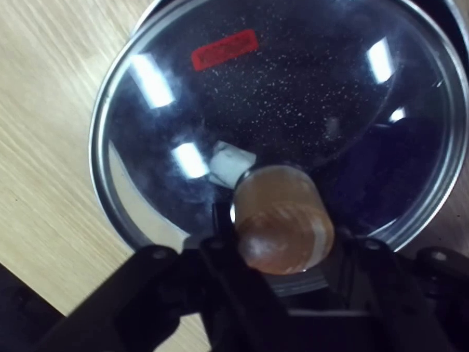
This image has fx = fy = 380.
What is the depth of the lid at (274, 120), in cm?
17.2
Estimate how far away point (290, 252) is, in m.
0.14
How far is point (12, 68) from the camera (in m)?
0.26
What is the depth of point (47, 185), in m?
0.32
